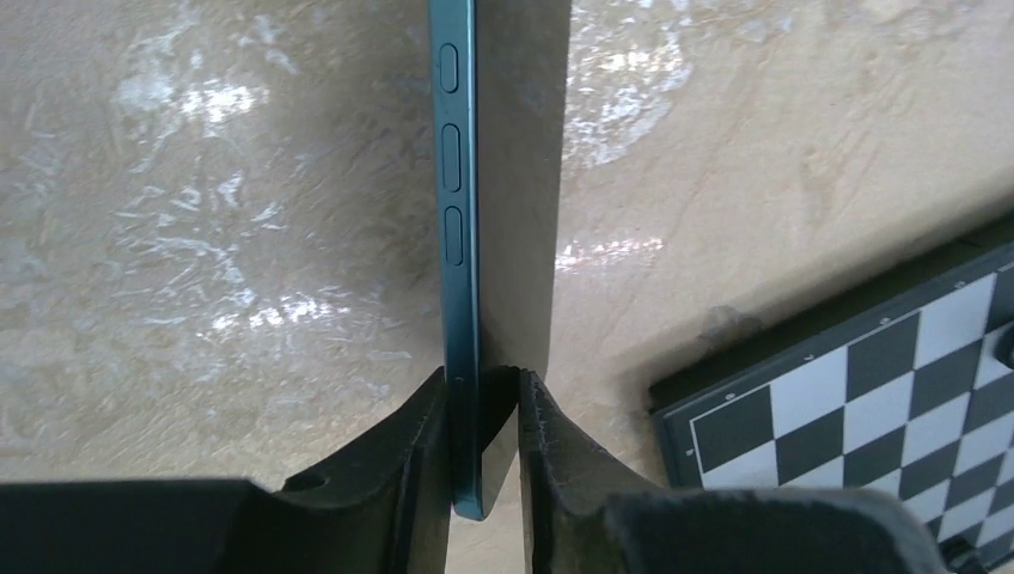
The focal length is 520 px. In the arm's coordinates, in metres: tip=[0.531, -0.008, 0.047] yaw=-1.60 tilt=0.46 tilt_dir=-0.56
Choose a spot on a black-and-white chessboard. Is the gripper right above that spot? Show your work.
Black-and-white chessboard: at (863, 397)
Going straight down, the gripper lands at: (487, 375)
Offset right in the image ≈ 0.171 m
Offset up in the image ≈ -0.050 m
Image right, in the arm's axes = (cos(yaw), sin(yaw)) = (cos(-1.60), sin(-1.60)) = (-0.029, -1.000)
Image up, in the arm's axes = (-sin(yaw), cos(yaw)) = (1.000, -0.029)
Move = offset right * image right + offset up * image up = 0.171 * (-0.029, -1.000) + (-0.050) * (1.000, -0.029) = (-0.055, -0.170) m
New position = tip + move = (0.531, -0.008) + (-0.055, -0.170) = (0.476, -0.178) m
Length of the move = sqrt((-0.055)^2 + (-0.170)^2) = 0.179 m
Lined up (within 0.02 m)? 0.179 >= 0.02, so no
